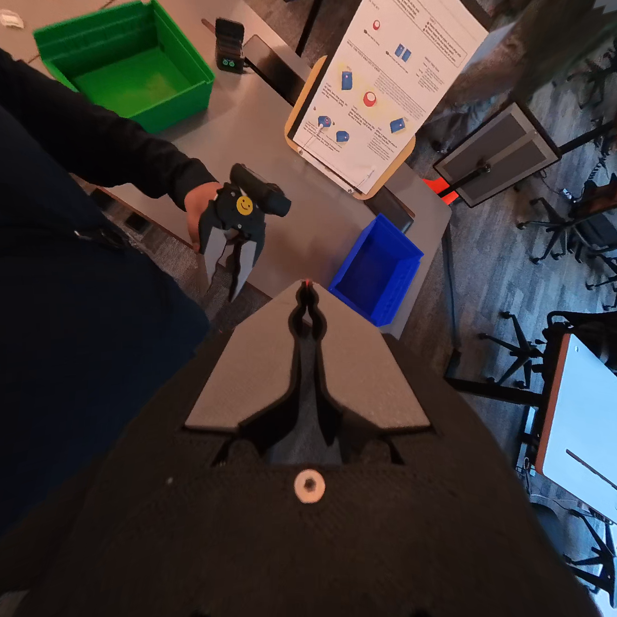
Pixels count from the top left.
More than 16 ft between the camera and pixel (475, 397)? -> No.
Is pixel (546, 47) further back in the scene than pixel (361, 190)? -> Yes.
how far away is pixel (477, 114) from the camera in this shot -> It's roughly 8.2 ft from the lens.
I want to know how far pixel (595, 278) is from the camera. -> Estimated at 10.1 ft.
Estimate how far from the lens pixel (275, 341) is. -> Its depth is about 0.3 ft.
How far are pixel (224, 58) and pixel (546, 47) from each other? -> Roughly 5.5 ft in a straight line.
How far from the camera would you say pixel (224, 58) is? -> Roughly 2.4 ft from the viewpoint.
